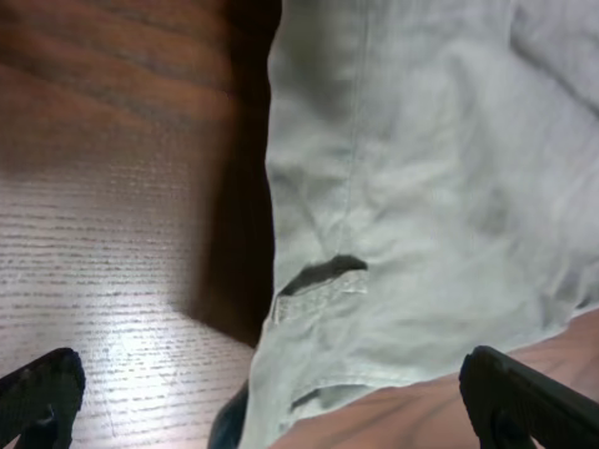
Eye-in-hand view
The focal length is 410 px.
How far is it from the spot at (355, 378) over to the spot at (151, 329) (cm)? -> 13.5
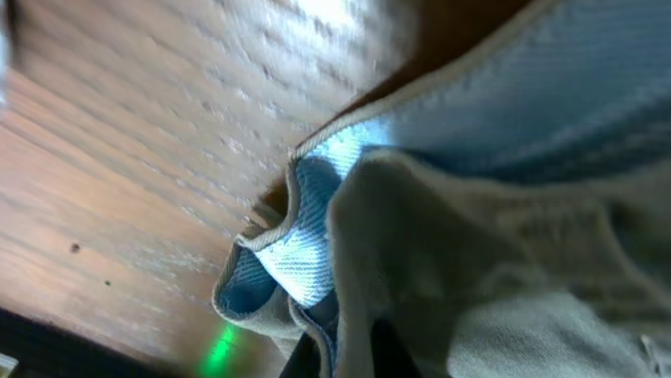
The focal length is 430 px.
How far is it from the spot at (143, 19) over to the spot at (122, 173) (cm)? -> 4.4
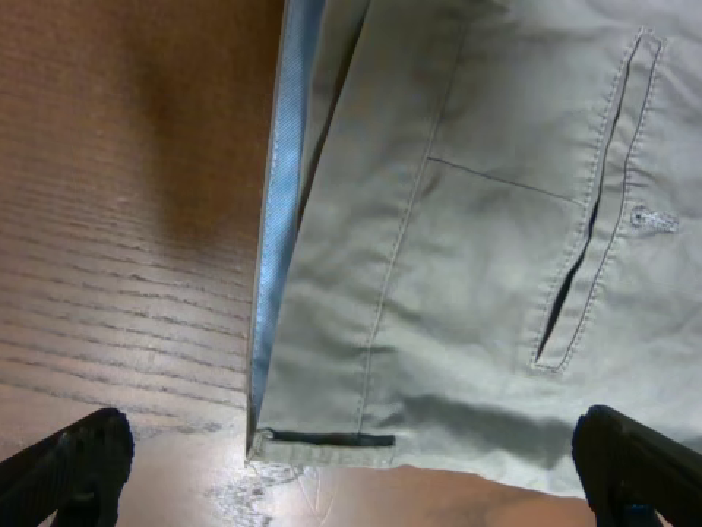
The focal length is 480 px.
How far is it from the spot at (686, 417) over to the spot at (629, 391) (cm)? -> 4.3
